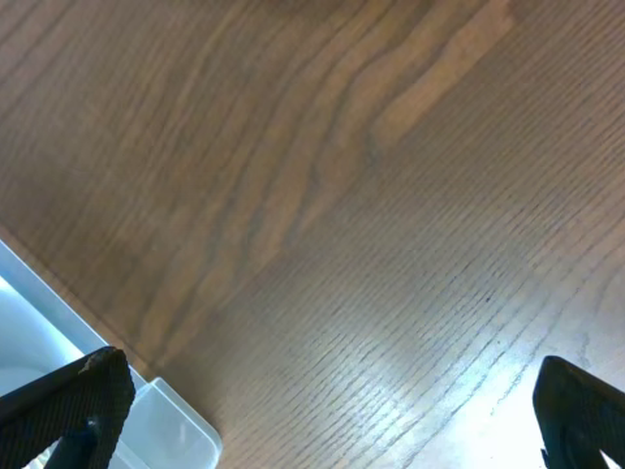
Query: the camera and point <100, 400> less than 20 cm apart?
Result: yes
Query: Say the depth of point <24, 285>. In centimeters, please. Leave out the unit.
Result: 31.1
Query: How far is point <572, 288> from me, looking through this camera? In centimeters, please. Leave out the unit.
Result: 23.9
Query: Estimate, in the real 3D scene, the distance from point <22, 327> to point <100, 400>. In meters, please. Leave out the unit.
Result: 0.288
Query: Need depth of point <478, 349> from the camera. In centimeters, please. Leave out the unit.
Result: 25.7
